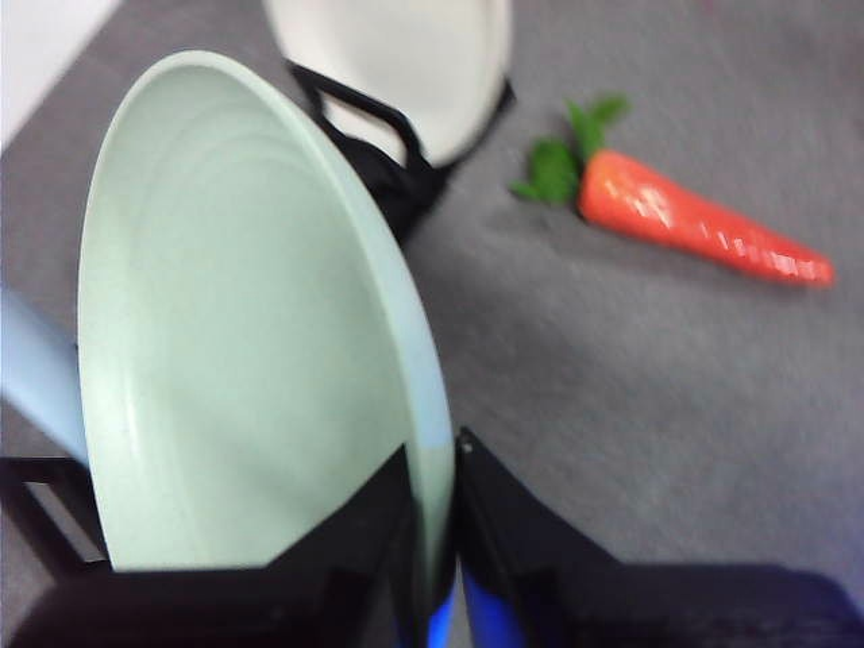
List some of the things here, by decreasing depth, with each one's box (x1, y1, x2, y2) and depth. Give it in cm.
1. white plate: [263, 0, 512, 166], 38.0 cm
2. orange toy carrot: [512, 97, 834, 286], 35.7 cm

